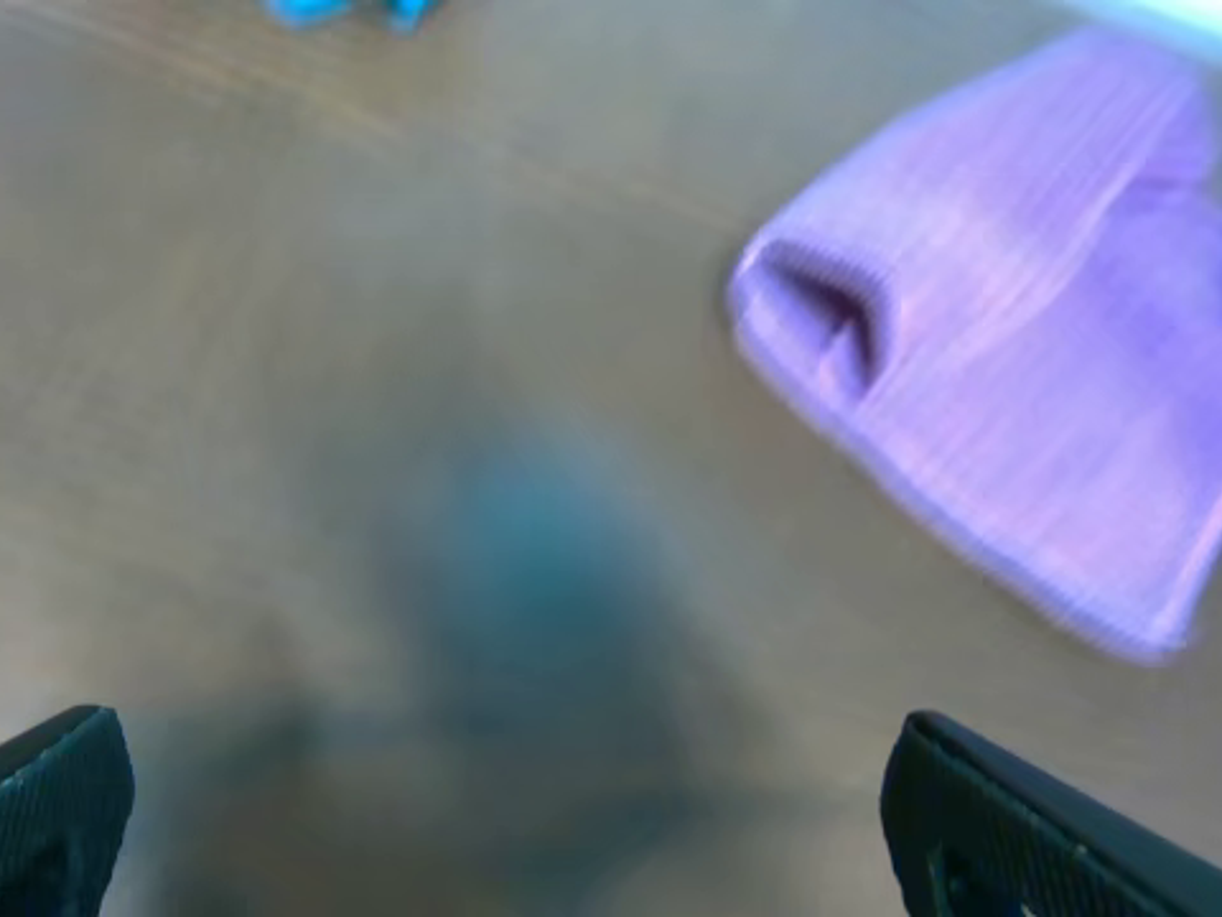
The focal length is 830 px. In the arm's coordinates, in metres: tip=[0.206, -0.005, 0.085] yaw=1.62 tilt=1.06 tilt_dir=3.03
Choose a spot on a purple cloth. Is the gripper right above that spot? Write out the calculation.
Purple cloth: at (1022, 322)
Where the gripper would land: (368, 861)
Gap right in the picture ~ 0.215 m
Gap up in the picture ~ 0.183 m
Picture right, in the arm's axes = (cos(yaw), sin(yaw)) = (cos(1.62), sin(1.62)) = (-0.049, 0.999)
Picture up, in the arm's axes = (-sin(yaw), cos(yaw)) = (-0.999, -0.049)
Move = gap right * picture right + gap up * picture up = 0.215 * (-0.049, 0.999) + 0.183 * (-0.999, -0.049) = (-0.193, 0.206) m
New position = tip + move = (0.206, -0.005) + (-0.193, 0.206) = (0.013, 0.201) m
Distance to move = sqrt((-0.193)**2 + 0.206**2) = 0.282 m
Lined up (within 0.02 m)? 0.282 >= 0.02, so no
